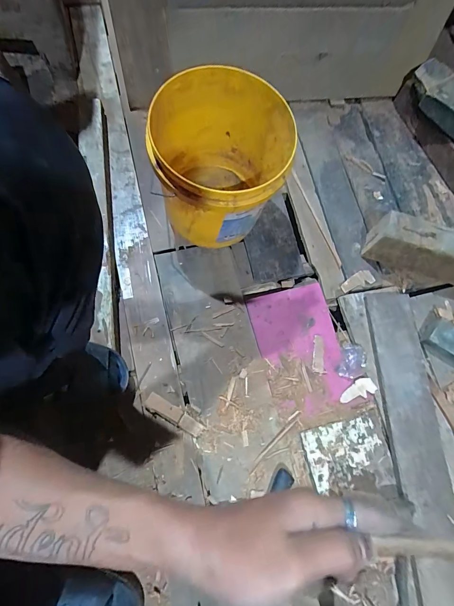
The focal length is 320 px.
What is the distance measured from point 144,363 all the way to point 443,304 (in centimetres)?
70.3

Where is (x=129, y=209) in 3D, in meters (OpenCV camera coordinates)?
(-0.235, -0.225, 0.770)

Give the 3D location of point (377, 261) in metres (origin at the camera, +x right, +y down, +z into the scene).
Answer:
(0.366, -0.100, 0.777)

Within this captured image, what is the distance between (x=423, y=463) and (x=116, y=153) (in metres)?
1.006

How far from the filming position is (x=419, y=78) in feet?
2.677

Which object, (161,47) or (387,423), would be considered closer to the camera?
(387,423)

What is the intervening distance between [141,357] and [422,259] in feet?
2.159

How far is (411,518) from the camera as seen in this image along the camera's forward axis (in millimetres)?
598

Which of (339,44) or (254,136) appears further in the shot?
(339,44)

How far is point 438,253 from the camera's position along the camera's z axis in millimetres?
681

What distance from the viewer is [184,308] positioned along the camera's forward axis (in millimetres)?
722

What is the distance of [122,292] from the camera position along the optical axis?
71.6 centimetres

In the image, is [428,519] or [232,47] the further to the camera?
[232,47]

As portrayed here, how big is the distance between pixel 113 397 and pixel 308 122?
0.834 meters

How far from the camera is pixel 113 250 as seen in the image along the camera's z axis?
73.9cm

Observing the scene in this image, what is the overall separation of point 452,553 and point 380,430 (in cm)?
51.3

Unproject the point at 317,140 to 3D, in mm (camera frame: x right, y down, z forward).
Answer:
(242, -433, 851)

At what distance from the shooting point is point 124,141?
0.828 meters

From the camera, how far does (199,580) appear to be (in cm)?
19.9

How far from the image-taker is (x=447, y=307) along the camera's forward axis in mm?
747

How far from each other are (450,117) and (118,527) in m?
1.036
